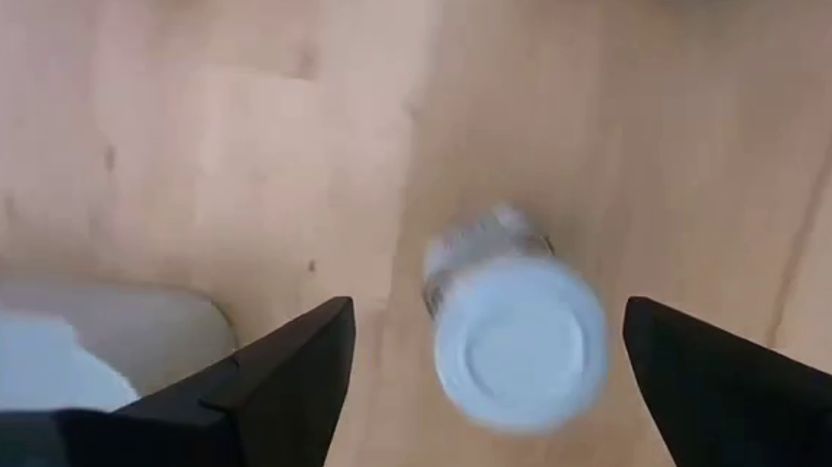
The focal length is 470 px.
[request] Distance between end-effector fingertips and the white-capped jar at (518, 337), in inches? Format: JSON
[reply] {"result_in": 0.4}
